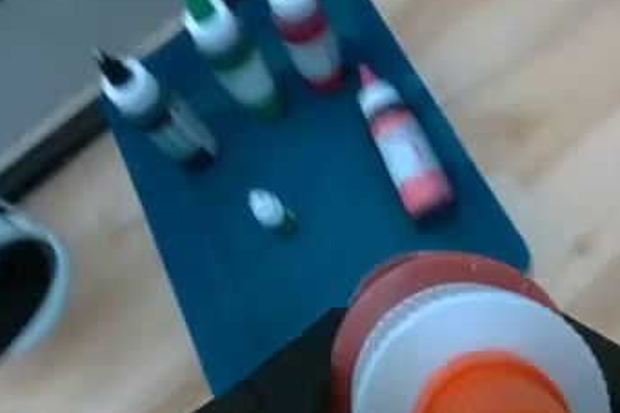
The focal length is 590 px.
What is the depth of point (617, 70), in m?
0.411
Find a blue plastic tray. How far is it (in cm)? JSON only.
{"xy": [257, 281], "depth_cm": 40.0}
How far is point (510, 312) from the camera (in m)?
0.063
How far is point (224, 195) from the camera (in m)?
0.423
